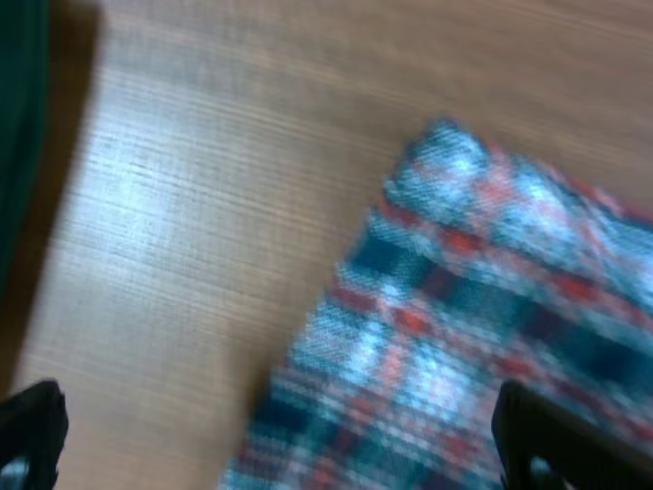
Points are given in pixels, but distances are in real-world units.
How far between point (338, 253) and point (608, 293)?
0.10 m

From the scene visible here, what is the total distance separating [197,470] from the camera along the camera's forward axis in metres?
0.17

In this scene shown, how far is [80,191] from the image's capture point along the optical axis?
169mm

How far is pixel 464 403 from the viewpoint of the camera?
17.6cm

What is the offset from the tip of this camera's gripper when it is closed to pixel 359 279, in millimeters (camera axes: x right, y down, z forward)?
(23, -20, 78)

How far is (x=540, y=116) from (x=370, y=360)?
0.375ft

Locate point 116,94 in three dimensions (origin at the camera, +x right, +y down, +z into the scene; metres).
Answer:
(-0.084, -0.061, 0.169)

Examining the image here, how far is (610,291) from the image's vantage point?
0.18m

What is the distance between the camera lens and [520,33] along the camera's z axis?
0.581 feet

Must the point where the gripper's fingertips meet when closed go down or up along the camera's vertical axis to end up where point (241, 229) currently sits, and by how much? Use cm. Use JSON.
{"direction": "up", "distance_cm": 4.0}

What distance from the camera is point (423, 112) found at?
175 millimetres

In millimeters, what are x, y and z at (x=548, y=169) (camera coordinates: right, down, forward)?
(85, -29, 178)

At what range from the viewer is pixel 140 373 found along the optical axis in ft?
0.56

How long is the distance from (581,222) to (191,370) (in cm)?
16.2

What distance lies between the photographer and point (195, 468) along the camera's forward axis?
172 millimetres

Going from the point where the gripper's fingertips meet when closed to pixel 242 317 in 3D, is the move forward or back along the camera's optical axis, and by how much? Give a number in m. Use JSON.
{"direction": "forward", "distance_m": 0.078}

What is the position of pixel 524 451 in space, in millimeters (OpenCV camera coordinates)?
(38, 40, 88)

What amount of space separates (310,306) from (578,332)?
103mm

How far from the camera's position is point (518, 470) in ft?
0.29

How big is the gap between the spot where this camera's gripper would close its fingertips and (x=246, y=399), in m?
0.09

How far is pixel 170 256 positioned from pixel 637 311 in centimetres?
18.2

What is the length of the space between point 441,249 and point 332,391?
6.9cm
